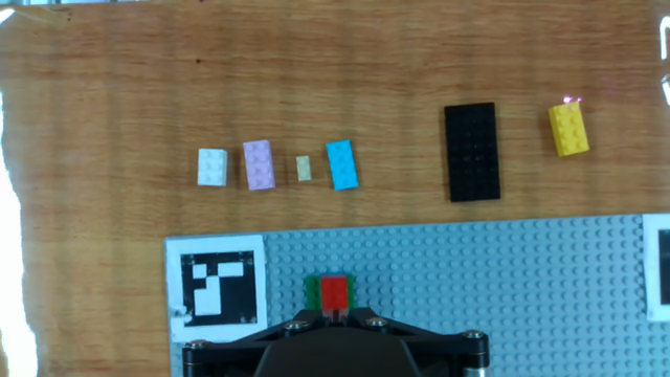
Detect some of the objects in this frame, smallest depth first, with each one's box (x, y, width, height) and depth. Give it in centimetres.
1. red lego brick: [320, 275, 29, 35], 29.7 cm
2. yellow lego brick: [549, 102, 40, 55], 30.3 cm
3. white lego brick: [296, 156, 16, 25], 31.0 cm
4. purple lego brick: [243, 140, 32, 51], 31.2 cm
5. gray lego baseplate: [260, 216, 410, 161], 31.4 cm
6. white lego brick: [198, 149, 29, 37], 31.4 cm
7. blue lego brick: [327, 139, 31, 52], 31.6 cm
8. green lego brick: [305, 275, 16, 35], 31.8 cm
9. black white fiducial marker: [165, 236, 102, 106], 32.3 cm

